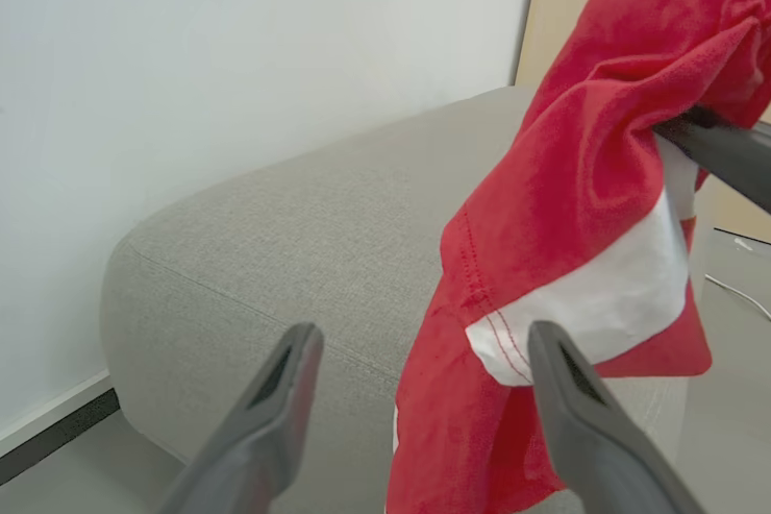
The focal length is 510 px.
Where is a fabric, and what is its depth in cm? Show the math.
Location: (570, 229)
Opposite edges: (454, 217), (688, 284)
Apparent size = √((688 - 454)² + (284 - 217)²) = 243 px
Real size ≈ 9.0 cm
Distance = focal length × real size / apparent size = 510 × 9.0 / 243 = 18.9 cm
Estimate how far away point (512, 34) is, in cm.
153.8
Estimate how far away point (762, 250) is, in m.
1.411
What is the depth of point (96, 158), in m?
0.586
